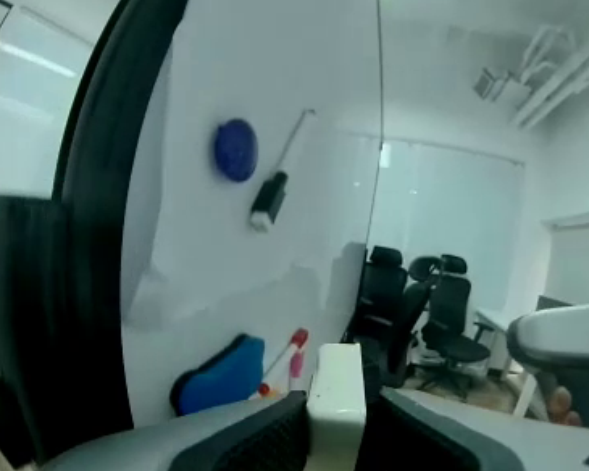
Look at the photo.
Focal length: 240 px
From the camera, how far is the surface at [291, 136] (meters)? Use a full sentence.
From the viewpoint of this photo, the surface at [291, 136] is 0.18 m away.
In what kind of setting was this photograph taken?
The photograph was taken indoors, in a room that resembles an office.
For this image, determine the depth of the surface at [407, 107]. Answer in meters. Use a full sentence.
Relative to the camera, the surface at [407, 107] sits at a depth of 2.36 m.
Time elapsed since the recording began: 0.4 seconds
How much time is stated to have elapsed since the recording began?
The stated elapsed time is 0.4 seconds.
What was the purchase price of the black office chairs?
The photograph cannot reveal this.
How far is the point at [221, 378] from where the picture was taken (meters)? Use a full sentence.
The point at [221, 378] appears at a camera distance of 0.12 m.
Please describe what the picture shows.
The picture shows a white board with a round blue object, a black-and-white marker and a blue eraser-like object on or near it, a pale object between the gripper's dark fingers, and black office chairs in the background.
